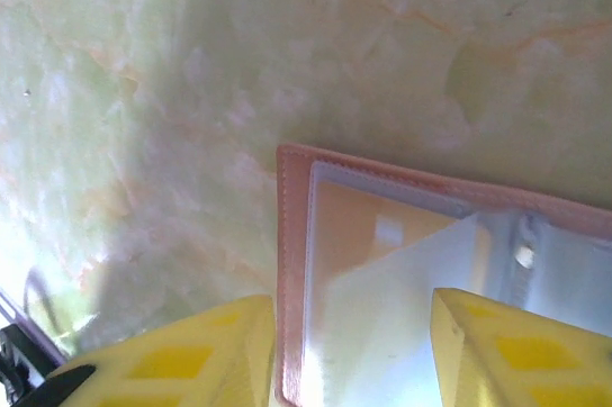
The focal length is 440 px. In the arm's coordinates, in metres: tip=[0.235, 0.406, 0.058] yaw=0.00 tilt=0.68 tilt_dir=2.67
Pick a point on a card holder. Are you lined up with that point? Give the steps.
Card holder: pixel (375, 234)
Spot straight below the gripper: (432, 250)
Error right in the image ~ -0.020 m
Error up in the image ~ 0.000 m
Image right, in the arm's axes = (cos(yaw), sin(yaw)) = (cos(0.00), sin(0.00)) = (1.000, 0.000)
Image up, in the arm's axes = (-sin(yaw), cos(yaw)) = (0.000, 1.000)
Move = error right * image right + error up * image up = -0.020 * (1.000, 0.000) + 0.000 * (0.000, 1.000) = (-0.020, 0.000) m
New position = tip + move = (0.235, 0.406) + (-0.020, 0.000) = (0.215, 0.406) m
Distance to move = sqrt((-0.020)**2 + 0.000**2) = 0.02000 m
Lined up (within 0.02 m)? 0.02000 >= 0.02, so no
